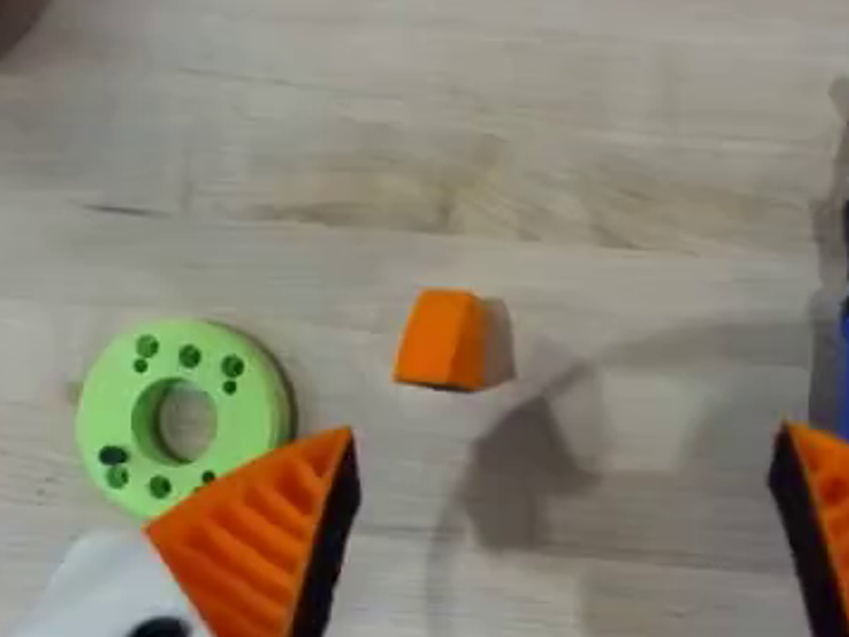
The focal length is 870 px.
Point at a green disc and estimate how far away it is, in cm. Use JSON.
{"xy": [172, 351], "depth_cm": 37.4}
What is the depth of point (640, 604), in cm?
38.4
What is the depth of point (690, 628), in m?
0.383
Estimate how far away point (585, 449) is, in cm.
38.6
